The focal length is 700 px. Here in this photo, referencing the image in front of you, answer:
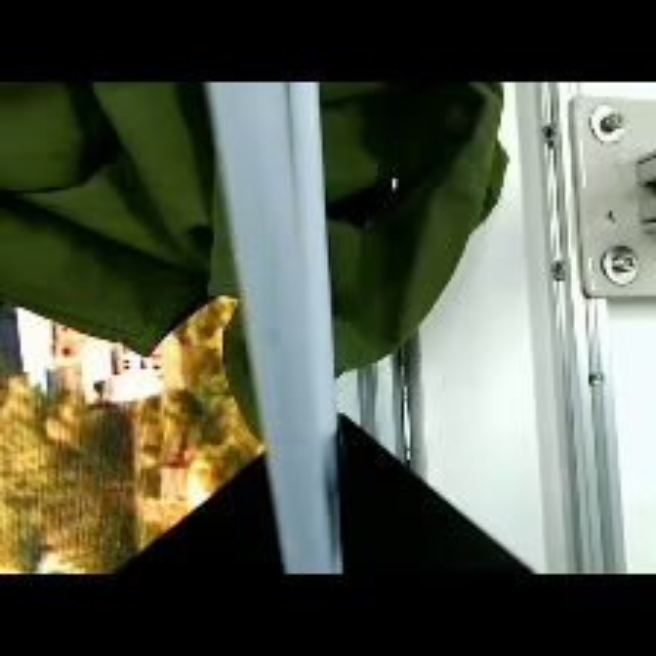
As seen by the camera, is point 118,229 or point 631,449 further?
point 631,449

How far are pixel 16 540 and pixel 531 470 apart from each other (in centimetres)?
23.6

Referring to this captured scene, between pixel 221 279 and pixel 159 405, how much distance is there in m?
0.074

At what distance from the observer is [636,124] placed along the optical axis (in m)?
0.360

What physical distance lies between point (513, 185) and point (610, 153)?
0.052 meters

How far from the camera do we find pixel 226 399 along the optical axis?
0.313m

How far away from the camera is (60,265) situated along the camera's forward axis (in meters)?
0.257

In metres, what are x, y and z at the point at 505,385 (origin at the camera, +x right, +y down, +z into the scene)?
(0.097, 0.022, 0.343)

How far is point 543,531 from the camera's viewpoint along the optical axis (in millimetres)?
342

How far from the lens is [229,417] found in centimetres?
31.3

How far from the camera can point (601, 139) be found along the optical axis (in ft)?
1.169

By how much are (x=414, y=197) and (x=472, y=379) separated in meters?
0.099

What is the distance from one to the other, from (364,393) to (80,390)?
0.126 metres

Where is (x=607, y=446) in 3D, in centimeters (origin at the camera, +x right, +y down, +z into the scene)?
(14.8, 5.3, 34.5)

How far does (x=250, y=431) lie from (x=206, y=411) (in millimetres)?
21

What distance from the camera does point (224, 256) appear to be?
26.0cm

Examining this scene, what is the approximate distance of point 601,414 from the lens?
0.345 m

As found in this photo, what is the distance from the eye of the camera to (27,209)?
0.813 ft

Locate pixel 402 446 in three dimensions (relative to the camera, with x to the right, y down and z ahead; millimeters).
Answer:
(45, 50, 330)
